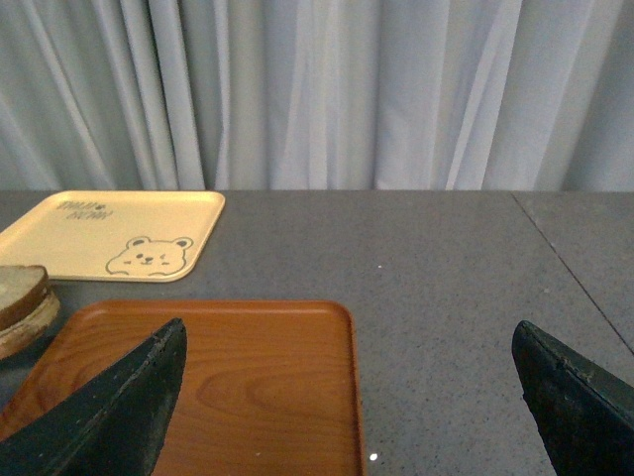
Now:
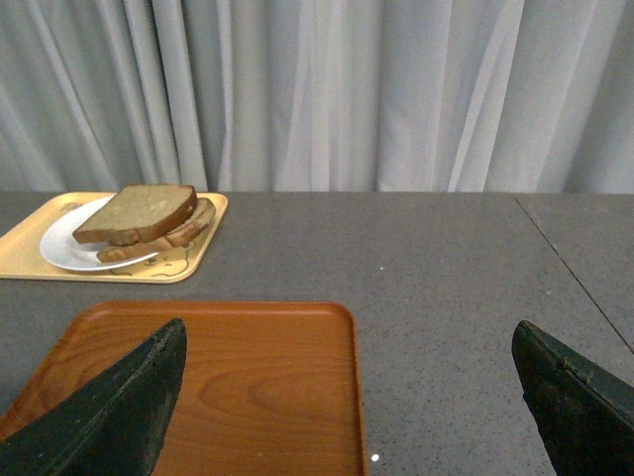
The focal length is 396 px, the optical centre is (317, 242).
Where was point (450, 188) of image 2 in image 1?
[448, 186]
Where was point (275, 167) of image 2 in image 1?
[273, 165]
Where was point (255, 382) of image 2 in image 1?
[252, 381]
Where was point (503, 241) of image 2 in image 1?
[501, 239]
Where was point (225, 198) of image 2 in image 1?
[222, 197]
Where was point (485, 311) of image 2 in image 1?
[484, 310]
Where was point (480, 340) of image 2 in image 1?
[479, 338]
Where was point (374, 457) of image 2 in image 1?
[373, 456]
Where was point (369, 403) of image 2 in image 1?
[367, 402]
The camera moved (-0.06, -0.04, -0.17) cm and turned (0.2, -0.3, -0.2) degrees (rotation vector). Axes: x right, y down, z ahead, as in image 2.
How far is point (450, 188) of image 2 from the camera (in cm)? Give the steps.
Same point in image 1: (448, 186)
Lens distortion: small
Corrected for the turn = (448, 186) rotated by (-0.2, 0.3, 0.2) degrees = (450, 188)
Parallax in x = 450 - 450 = 0 px, too small to triangulate
Depth ≈ 67.0 cm
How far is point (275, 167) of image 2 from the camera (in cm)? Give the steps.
Same point in image 1: (273, 165)
Lens distortion: small
Corrected for the turn = (273, 165) rotated by (-0.2, 0.3, 0.2) degrees = (275, 166)
Parallax in y = 166 - 167 = -1 px, too small to triangulate
Depth ≈ 67.5 cm
